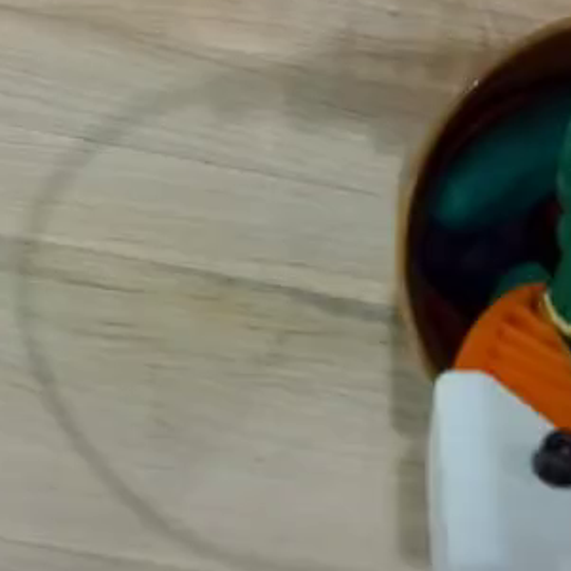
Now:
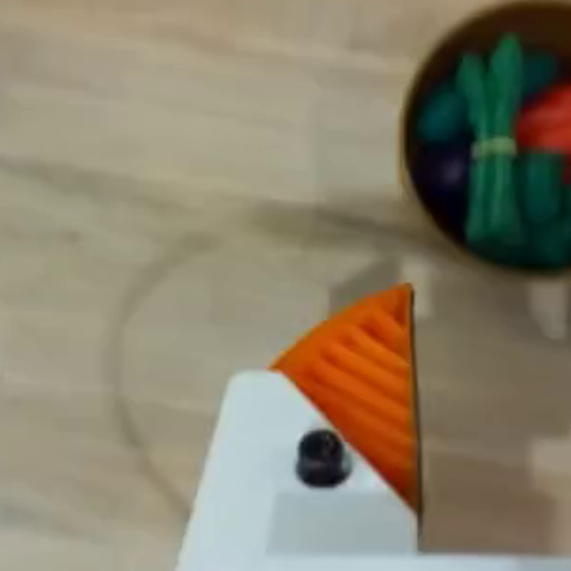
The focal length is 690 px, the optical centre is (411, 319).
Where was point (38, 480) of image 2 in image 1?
out of view
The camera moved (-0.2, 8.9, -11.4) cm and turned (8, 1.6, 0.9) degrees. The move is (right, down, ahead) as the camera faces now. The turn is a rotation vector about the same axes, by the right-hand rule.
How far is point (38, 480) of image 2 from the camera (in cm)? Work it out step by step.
Same point in image 1: out of view, so can't triangulate
Estimated depth ~ 37.4 cm
